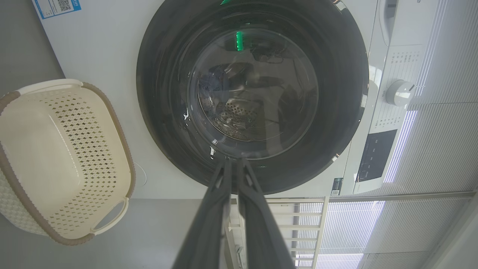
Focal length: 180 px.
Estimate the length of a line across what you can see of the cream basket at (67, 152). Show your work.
True size ≈ 28.6 cm
Edges: (67, 79), (67, 244)
Apparent size = 244 − 79 = 165 px
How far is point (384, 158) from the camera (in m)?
0.443
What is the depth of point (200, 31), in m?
0.328
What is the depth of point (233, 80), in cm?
40.1
